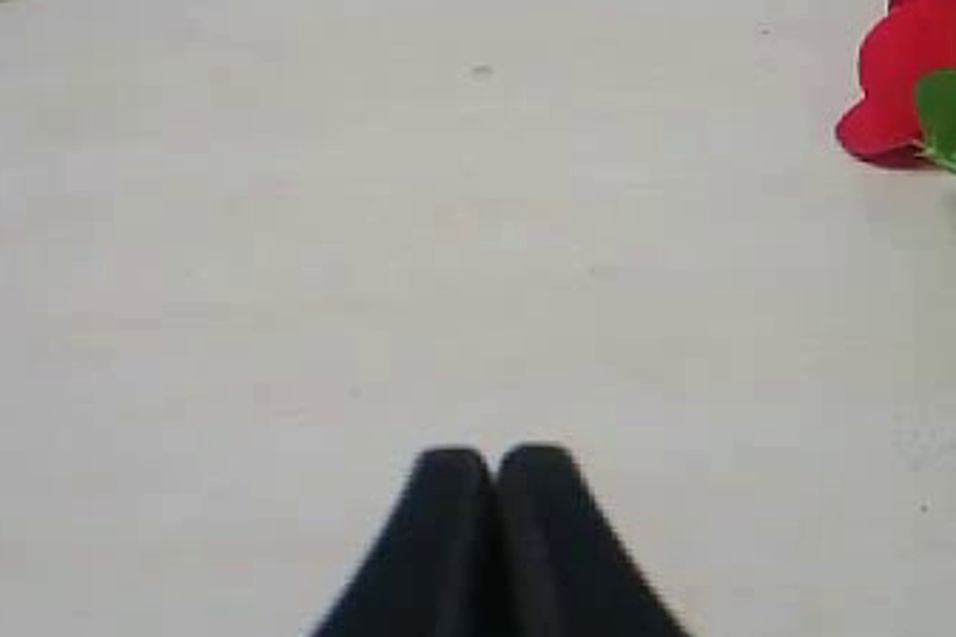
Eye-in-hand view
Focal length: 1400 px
depth to the red flower: 440 mm
required lateral move for the red flower: Right
